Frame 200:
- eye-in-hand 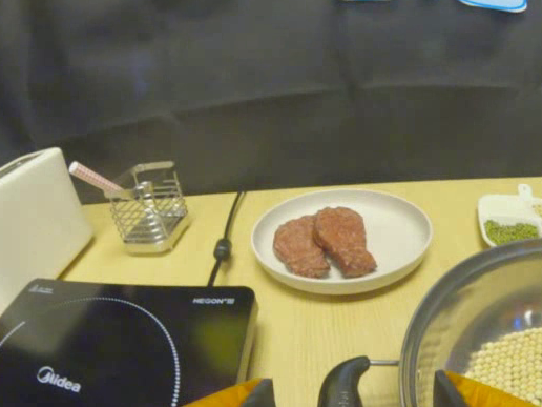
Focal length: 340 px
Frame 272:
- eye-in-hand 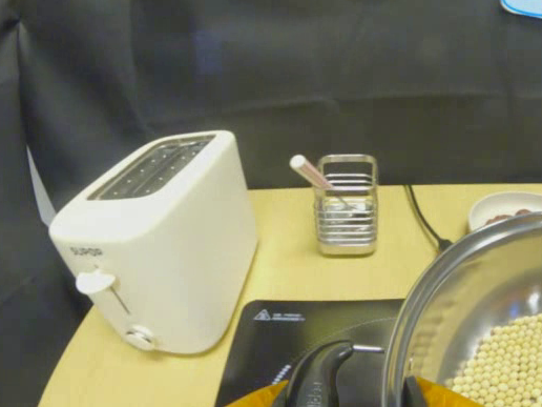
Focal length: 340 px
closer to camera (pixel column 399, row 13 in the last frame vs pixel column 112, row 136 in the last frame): pixel column 399, row 13 in the last frame
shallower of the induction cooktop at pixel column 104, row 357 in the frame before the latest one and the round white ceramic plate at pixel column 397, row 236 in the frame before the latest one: the induction cooktop
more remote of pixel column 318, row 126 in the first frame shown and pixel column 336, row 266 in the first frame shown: pixel column 318, row 126 in the first frame shown
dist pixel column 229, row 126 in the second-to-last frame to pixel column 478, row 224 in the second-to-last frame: 44.6 cm
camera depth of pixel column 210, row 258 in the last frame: 32.2 cm
